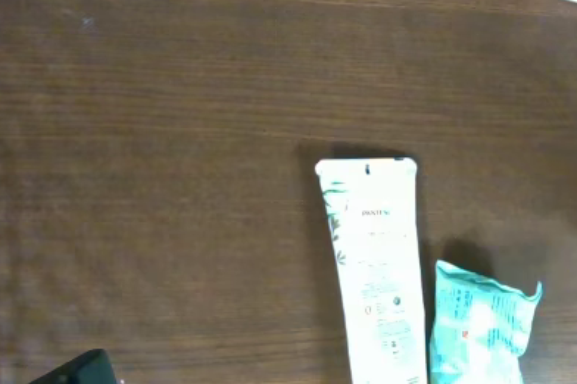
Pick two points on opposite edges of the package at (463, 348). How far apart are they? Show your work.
Physical size ≈ 6.4 cm
Opposite edges: (430, 347), (522, 352)
Size in the image = √((522 − 430)² + (352 − 347)²) = 92 px
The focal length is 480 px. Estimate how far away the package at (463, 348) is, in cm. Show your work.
Distance from the camera = focal length × physical size / size in the image = 480 × 6.4 / 92 = 33.4 cm
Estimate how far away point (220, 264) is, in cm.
34.5
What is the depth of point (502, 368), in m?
0.335
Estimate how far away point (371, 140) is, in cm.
36.2
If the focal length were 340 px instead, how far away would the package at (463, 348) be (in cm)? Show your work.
Distance from the camera = focal length × physical size / size in the image = 340 × 6.4 / 92 = 23.7 cm
